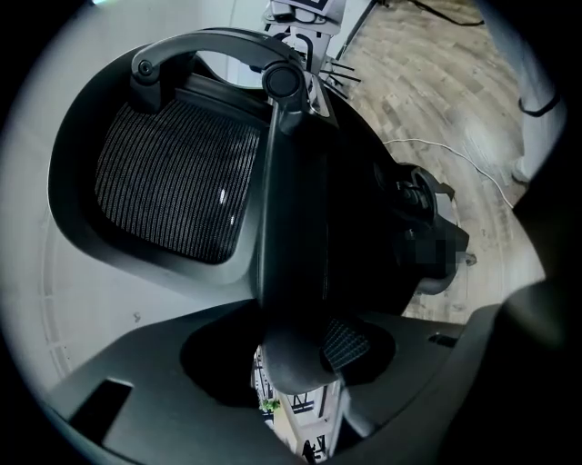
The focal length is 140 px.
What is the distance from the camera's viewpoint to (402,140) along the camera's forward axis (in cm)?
80.8

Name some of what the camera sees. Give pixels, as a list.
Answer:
- mesh (173, 181)

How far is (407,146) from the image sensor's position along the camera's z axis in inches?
30.34

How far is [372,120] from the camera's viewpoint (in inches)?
42.44
